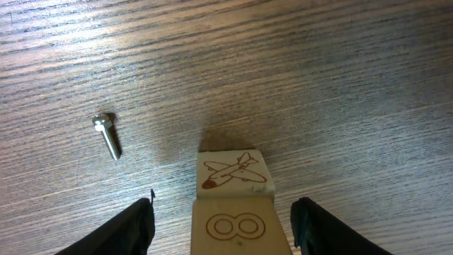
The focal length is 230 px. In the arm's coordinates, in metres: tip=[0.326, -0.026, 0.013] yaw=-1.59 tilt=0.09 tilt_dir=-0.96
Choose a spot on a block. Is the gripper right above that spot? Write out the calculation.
Block: pixel (236, 227)
Where the gripper would land: (221, 173)
Error right in the image: about 0.003 m
Error up in the image: about 0.010 m, after correcting for the viewing angle (in raw pixels, the point is below the landing spot)
Image right, in the arm's axes = (cos(yaw), sin(yaw)) = (cos(-1.59), sin(-1.59)) = (-0.019, -1.000)
Image up, in the arm's axes = (-sin(yaw), cos(yaw)) = (1.000, -0.019)
Move = error right * image right + error up * image up = 0.003 * (-0.019, -1.000) + 0.010 * (1.000, -0.019) = (0.010, -0.003) m
New position = tip + move = (0.326, -0.026) + (0.010, -0.003) = (0.336, -0.029) m
Length of the move = sqrt(0.010^2 + (-0.003)^2) = 0.010 m
Lined up (within 0.02 m)? 0.010 < 0.02, so yes
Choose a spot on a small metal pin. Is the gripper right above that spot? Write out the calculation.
Small metal pin: pixel (102, 124)
Where the gripper would land: (221, 173)
Error right in the image: about -0.051 m
Error up in the image: about 0.032 m
Image right, in the arm's axes = (cos(yaw), sin(yaw)) = (cos(-1.59), sin(-1.59)) = (-0.019, -1.000)
Image up, in the arm's axes = (-sin(yaw), cos(yaw)) = (1.000, -0.019)
Move = error right * image right + error up * image up = -0.051 * (-0.019, -1.000) + 0.032 * (1.000, -0.019) = (0.033, 0.050) m
New position = tip + move = (0.326, -0.026) + (0.033, 0.050) = (0.359, 0.024) m
Length of the move = sqrt(0.033^2 + 0.050^2) = 0.060 m
Lined up (within 0.02 m)? 0.060 >= 0.02, so no
